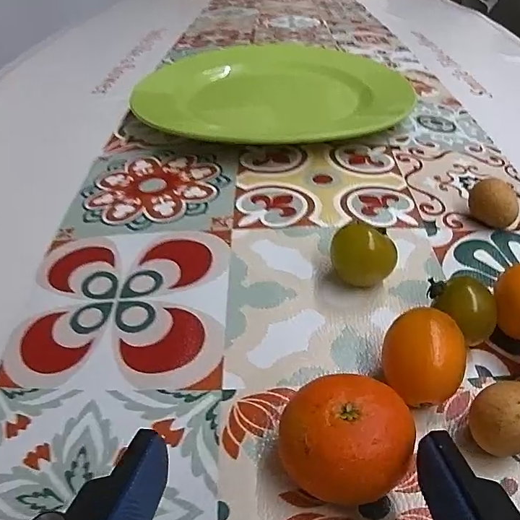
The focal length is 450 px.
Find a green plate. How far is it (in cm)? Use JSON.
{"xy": [282, 93], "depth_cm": 32.8}
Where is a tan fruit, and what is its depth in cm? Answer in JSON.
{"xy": [507, 412], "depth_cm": 12.8}
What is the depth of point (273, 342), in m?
0.175
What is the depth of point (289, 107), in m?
0.309
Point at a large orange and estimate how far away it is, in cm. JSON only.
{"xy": [347, 442], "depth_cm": 11.7}
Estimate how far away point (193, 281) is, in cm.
19.5
